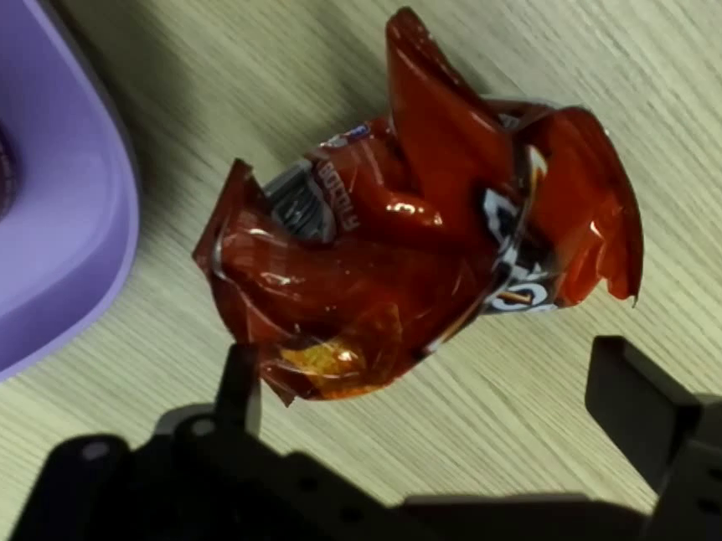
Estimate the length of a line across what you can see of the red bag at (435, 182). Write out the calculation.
Physical size ≈ 11.0 cm
Edge pixels: (200, 267), (599, 124)
Size in the image = √((599 - 200)² + (267 - 124)²) = 424 px
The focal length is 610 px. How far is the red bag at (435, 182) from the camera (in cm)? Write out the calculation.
Depth = focal length × physical size / size in the image = 610 × 11.0 / 424 = 15.8 cm
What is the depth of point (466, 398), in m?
0.258
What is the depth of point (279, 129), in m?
0.207
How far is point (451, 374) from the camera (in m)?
0.253
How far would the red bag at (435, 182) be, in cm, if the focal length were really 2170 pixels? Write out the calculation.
Depth = focal length × physical size / size in the image = 2170 × 11.0 / 424 = 56.3 cm
